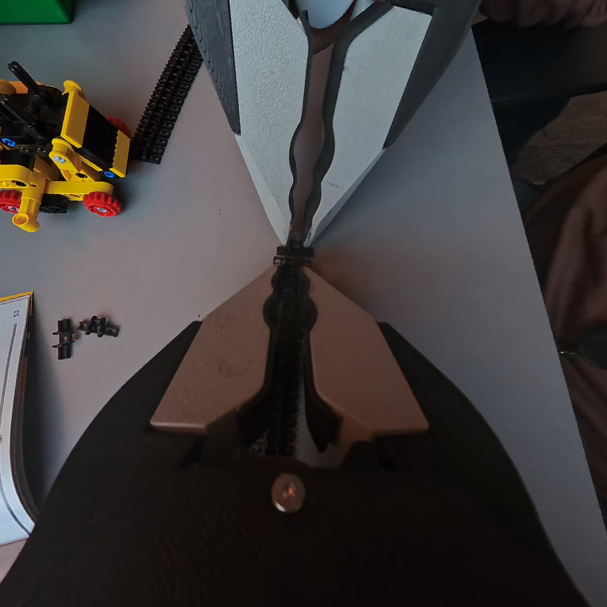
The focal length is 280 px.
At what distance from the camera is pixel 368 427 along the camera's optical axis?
0.065m

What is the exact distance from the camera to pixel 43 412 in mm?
140

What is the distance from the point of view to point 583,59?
0.258 meters

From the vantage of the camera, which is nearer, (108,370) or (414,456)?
(414,456)

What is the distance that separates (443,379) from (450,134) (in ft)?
0.588

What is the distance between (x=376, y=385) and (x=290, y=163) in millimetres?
95

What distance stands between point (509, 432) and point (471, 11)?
0.588ft

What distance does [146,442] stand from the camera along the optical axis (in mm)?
61

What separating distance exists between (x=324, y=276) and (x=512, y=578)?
13.3 centimetres

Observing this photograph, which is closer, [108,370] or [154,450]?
[154,450]

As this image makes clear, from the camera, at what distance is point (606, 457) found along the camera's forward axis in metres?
0.239

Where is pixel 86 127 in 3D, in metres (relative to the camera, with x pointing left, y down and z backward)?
(0.104, -0.084, -0.128)

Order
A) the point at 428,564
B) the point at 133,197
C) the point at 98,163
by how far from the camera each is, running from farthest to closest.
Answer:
the point at 133,197, the point at 98,163, the point at 428,564

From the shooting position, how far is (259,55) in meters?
0.091

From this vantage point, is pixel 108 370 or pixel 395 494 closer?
pixel 395 494

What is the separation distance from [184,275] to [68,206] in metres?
0.084

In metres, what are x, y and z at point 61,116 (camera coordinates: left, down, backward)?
(0.111, -0.085, -0.121)

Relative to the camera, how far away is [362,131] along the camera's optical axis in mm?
111

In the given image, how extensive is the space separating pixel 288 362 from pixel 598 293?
235mm

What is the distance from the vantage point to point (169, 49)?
186 mm

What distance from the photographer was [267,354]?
0.274ft

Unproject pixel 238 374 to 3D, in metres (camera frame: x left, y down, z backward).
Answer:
(0.018, 0.019, -0.076)

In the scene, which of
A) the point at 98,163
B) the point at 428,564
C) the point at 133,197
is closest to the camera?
the point at 428,564
